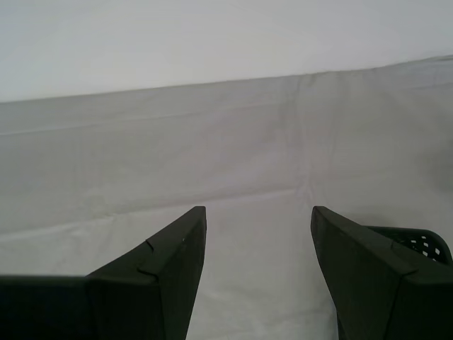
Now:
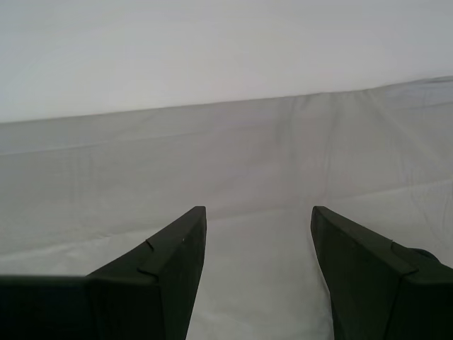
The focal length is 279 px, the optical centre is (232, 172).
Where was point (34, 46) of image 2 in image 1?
[31, 20]
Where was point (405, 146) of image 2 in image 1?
[413, 126]
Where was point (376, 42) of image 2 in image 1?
[386, 17]
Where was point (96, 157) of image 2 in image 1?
[98, 137]
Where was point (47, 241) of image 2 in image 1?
[51, 220]
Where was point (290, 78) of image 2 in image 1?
[296, 56]
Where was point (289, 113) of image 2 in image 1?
[294, 93]
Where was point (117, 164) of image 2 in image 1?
[120, 144]
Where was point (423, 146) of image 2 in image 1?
[432, 127]
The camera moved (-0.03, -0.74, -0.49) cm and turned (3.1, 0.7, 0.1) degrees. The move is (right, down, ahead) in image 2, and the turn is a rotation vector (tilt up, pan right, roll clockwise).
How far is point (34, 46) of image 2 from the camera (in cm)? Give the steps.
In image 1: (31, 20)
Lens distortion: small
With the camera's turn undone = (31, 20) rotated by (-3.1, -0.7, -0.1) degrees = (31, 38)
Parallax in y = 38 - 46 = -8 px, too small to triangulate
Depth ≈ 35.8 cm
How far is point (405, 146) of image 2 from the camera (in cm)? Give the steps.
In image 1: (413, 126)
Lens distortion: small
With the camera's turn undone = (413, 126) rotated by (-3.1, -0.7, -0.1) degrees = (407, 141)
Parallax in y = 141 - 146 = -5 px, too small to triangulate
Depth ≈ 48.9 cm
